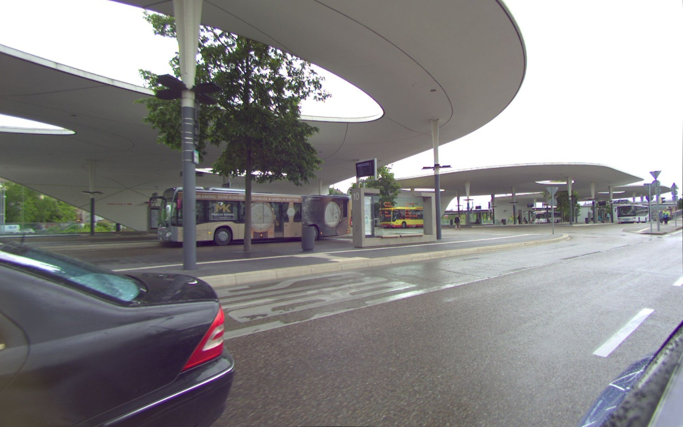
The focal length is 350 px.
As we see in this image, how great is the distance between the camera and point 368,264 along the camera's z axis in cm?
1006

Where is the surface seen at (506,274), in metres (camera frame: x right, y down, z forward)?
(4.15, 1.54, 8.66)

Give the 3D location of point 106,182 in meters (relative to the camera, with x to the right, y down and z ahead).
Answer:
(-26.42, -2.99, 40.46)

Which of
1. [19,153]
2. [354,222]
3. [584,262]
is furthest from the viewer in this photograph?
[19,153]

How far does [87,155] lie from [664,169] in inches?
1909

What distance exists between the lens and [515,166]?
44.6 metres

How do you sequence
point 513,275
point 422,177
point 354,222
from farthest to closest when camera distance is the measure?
point 422,177 → point 354,222 → point 513,275

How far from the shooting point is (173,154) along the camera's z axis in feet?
97.9

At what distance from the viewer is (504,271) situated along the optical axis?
907 cm

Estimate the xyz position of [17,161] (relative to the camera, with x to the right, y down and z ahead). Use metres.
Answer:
(-27.84, -4.07, 30.83)

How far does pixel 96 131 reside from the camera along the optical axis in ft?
73.5

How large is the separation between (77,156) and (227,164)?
23.2 metres

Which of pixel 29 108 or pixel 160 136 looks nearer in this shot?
pixel 160 136

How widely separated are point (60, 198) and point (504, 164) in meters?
51.5

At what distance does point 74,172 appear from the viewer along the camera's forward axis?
3747 centimetres

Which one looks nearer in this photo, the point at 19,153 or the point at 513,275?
the point at 513,275

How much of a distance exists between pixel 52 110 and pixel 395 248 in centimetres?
1883

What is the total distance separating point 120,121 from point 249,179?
10.2 metres

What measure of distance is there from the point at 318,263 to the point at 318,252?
335 centimetres

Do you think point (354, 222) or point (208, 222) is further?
point (208, 222)

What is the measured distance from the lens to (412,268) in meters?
9.54

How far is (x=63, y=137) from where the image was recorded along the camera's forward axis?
25.3m

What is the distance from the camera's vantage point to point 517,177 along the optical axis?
5129cm
